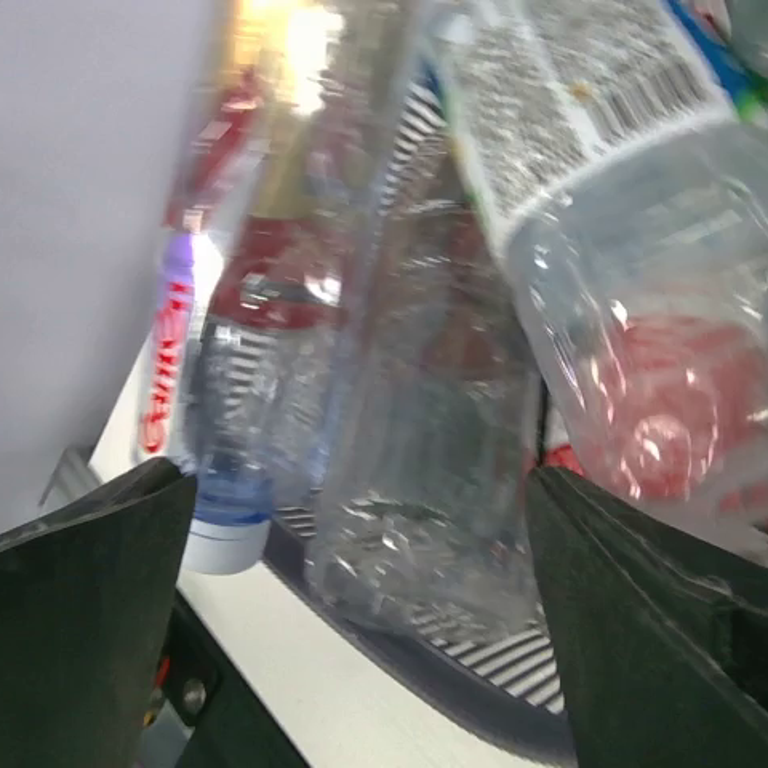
<question>Identify whether the bottle at (x=740, y=383) is left or right of the gripper in the image. Answer in a sentence.</question>
<answer>The answer is right.</answer>
<question>Estimate the distance from the camera to the bottle at (x=740, y=383). Tell me briefly.</question>
<answer>12.5 centimeters from the camera.</answer>
